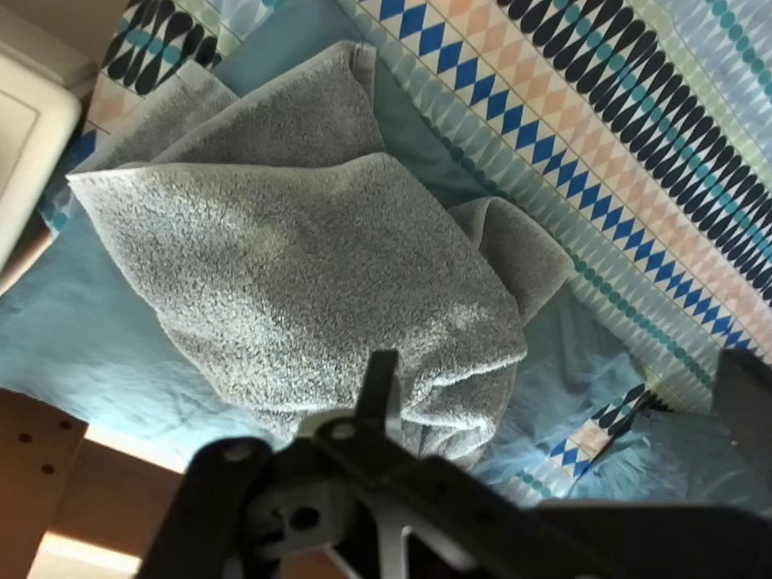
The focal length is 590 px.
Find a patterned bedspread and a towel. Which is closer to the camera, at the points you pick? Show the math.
Patterned bedspread: pixel (640, 113), depth ≈ 68.0 cm
Towel: pixel (297, 258), depth ≈ 46.5 cm
Depths: 46.5 < 68.0
Answer: towel
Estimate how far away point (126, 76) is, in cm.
50.5
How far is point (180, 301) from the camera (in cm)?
44.9
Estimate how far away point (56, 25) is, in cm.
56.4
